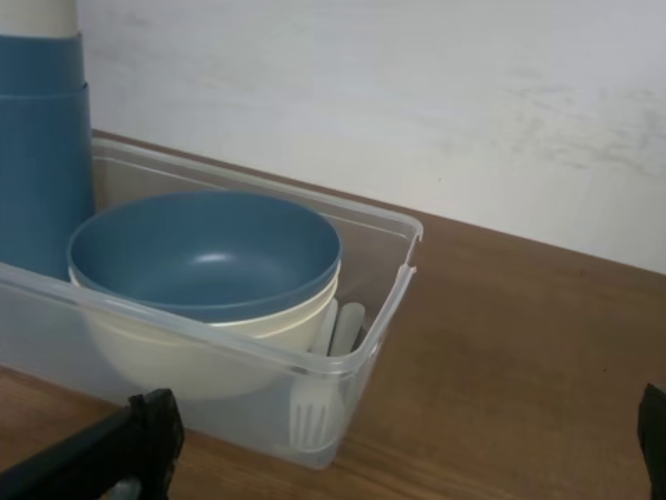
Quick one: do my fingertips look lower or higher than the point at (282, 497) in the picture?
The fingertips are higher in the picture.
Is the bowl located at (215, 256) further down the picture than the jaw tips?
No.
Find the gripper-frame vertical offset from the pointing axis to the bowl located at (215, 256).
For the arm to point straight at the bowl located at (215, 256), its up/down shift in the gripper frame is 89mm down.
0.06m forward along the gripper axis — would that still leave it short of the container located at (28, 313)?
Yes.
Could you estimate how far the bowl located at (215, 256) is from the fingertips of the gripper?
It measures 317mm.
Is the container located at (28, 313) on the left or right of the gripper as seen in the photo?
Left for the container located at (28, 313).
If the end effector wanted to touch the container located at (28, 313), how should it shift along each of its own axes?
Move the gripper 208mm left, 65mm down and 138mm forward.
